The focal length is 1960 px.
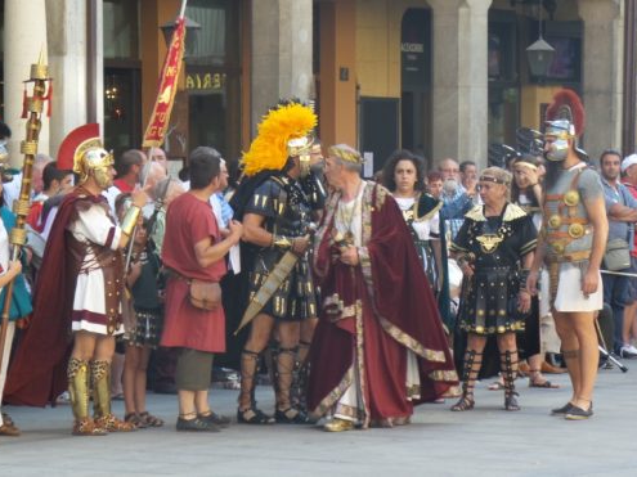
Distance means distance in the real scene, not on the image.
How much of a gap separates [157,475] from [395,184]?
4.55 metres

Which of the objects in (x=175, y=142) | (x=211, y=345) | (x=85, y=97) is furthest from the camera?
(x=175, y=142)

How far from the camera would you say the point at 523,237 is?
14.1 metres

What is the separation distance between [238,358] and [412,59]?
19059 millimetres

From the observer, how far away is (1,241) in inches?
479

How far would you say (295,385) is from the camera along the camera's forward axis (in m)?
13.3

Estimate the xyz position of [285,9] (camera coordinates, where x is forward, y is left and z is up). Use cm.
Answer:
(2378, 41, 278)

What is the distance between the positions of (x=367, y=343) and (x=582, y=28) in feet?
65.1

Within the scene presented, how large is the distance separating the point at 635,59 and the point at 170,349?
15251 millimetres

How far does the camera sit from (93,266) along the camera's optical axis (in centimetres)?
1232

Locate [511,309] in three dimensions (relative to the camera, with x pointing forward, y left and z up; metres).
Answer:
(14.04, -1.38, -0.51)

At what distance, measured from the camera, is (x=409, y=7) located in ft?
105

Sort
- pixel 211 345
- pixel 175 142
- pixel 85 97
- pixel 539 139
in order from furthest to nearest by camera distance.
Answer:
1. pixel 175 142
2. pixel 85 97
3. pixel 539 139
4. pixel 211 345

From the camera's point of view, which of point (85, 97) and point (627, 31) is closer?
point (85, 97)

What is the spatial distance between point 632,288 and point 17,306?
812cm

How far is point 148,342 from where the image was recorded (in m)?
13.1

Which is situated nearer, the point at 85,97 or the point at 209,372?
the point at 209,372

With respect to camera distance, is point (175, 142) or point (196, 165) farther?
point (175, 142)

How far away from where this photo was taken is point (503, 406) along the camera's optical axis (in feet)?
47.0

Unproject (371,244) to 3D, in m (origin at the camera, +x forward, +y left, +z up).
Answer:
(12.90, -0.35, -0.04)

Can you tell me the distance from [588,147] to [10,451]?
19.0 meters

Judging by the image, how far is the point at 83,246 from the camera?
1233 centimetres

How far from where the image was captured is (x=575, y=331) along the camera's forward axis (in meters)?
13.5
